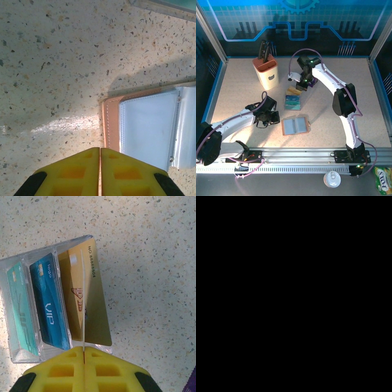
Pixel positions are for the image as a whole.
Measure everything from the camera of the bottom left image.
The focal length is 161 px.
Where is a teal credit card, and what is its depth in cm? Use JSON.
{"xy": [22, 314], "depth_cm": 16.7}
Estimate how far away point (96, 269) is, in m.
0.123
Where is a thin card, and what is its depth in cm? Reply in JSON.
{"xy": [82, 298], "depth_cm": 13.8}
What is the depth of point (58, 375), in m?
0.072
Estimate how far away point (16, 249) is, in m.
0.199
